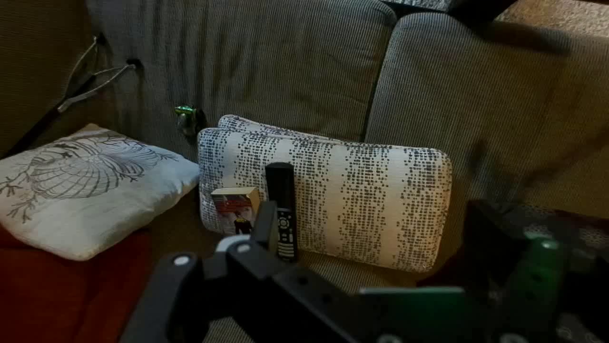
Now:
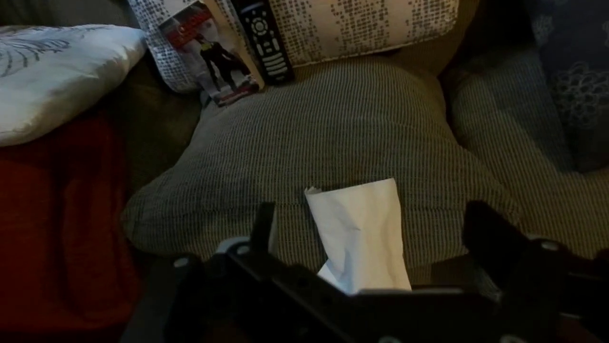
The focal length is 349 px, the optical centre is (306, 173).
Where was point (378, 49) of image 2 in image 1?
[369, 262]
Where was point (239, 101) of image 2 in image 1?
hidden
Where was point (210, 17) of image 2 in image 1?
[250, 206]
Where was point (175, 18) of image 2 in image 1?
[225, 196]
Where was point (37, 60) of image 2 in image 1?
[116, 186]
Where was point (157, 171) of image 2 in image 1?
hidden
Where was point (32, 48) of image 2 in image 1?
[116, 171]
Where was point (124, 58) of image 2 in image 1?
[179, 192]
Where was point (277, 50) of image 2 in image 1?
[290, 242]
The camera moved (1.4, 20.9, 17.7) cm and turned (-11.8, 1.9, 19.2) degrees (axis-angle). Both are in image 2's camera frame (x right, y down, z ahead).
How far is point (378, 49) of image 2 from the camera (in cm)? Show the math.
Match in image 1: (369, 262)
Lens distortion: small
Corrected for the turn = (369, 262) rotated by (11.8, -1.9, -19.2) degrees = (369, 167)
Disparity in y = 167 - 49 = 118 px
Pixels from centre = 167 - 173 = -6 px
Depth = (focal length × move down - pixels from centre × move ahead) / disparity = (349 × 20.9 - (-6) × 17.7) / 118 = (7294.1 - (-106.2)) / 118 = 7400.3 / 118 = 62.7 cm
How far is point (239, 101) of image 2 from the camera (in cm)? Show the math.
Match in image 1: hidden, so can't triangulate
Depth by eye ≈ 64.8 cm
